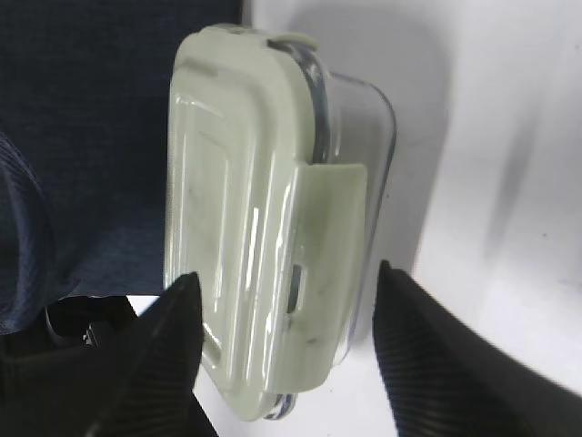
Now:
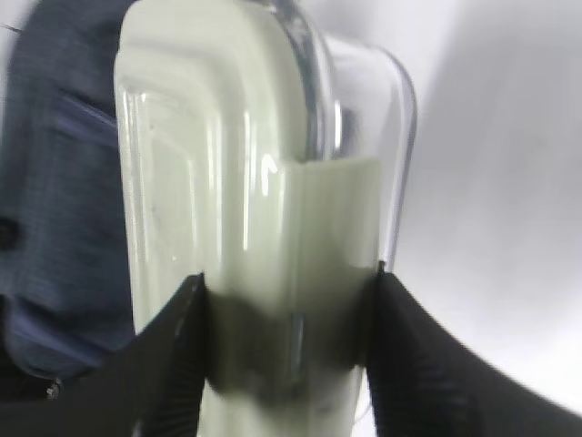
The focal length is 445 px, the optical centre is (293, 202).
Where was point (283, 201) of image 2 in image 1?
moved
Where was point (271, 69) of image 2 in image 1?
moved
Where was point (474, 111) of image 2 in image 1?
out of view
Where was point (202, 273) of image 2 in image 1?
moved
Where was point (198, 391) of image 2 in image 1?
on the gripper
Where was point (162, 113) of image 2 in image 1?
moved
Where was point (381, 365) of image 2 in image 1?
on the gripper
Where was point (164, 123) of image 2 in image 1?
moved
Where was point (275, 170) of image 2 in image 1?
moved
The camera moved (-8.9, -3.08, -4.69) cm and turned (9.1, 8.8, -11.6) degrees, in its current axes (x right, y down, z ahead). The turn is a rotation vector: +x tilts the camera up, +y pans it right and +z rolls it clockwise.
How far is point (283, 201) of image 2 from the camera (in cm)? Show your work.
In image 1: it moved, so can't triangulate
Depth by eye ≈ 8.6 cm
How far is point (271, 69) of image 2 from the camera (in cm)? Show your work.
In image 1: it moved, so can't triangulate
Depth by eye ≈ 8.4 cm
